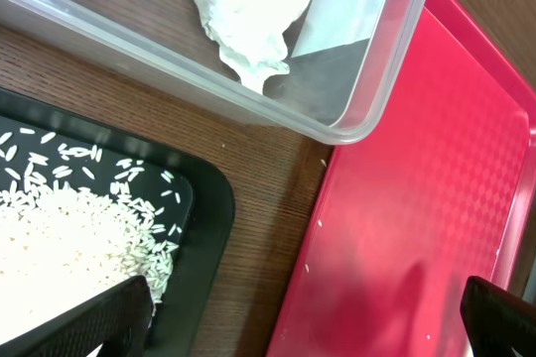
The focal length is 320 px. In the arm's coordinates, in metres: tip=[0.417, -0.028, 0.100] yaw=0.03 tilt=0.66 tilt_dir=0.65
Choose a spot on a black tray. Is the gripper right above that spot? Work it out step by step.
Black tray: at (205, 233)
Going straight down, the gripper lands at: (230, 237)
Error right in the image ≈ -0.007 m
Error up in the image ≈ -0.002 m
Image right, in the arm's axes = (cos(yaw), sin(yaw)) = (cos(0.03), sin(0.03)) = (1.000, 0.030)
Image up, in the arm's axes = (-sin(yaw), cos(yaw)) = (-0.030, 1.000)
Move = error right × image right + error up × image up = -0.007 × (1.000, 0.030) + (-0.002) × (-0.030, 1.000) = (-0.007, -0.002) m
New position = tip + move = (0.417, -0.028) + (-0.007, -0.002) = (0.410, -0.030) m
Distance to move = √((-0.007)² + (-0.002)²) = 0.007 m
Lined up (within 0.02 m)? 0.007 < 0.02, so yes
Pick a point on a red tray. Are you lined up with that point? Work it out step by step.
Red tray: at (418, 224)
Going straight down, the gripper lands at: (230, 237)
Error right in the image ≈ 0.188 m
Error up in the image ≈ -0.025 m (measured in the arm's xy plane; from this camera angle, the point appears above the landing spot)
Image right, in the arm's axes = (cos(yaw), sin(yaw)) = (cos(0.03), sin(0.03)) = (1.000, 0.030)
Image up, in the arm's axes = (-sin(yaw), cos(yaw)) = (-0.030, 1.000)
Move = error right × image right + error up × image up = 0.188 × (1.000, 0.030) + (-0.025) × (-0.030, 1.000) = (0.189, -0.019) m
New position = tip + move = (0.417, -0.028) + (0.189, -0.019) = (0.606, -0.047) m
Distance to move = √(0.189² + (-0.019)²) = 0.190 m
Lined up (within 0.02 m)? 0.190 ≥ 0.02, so no
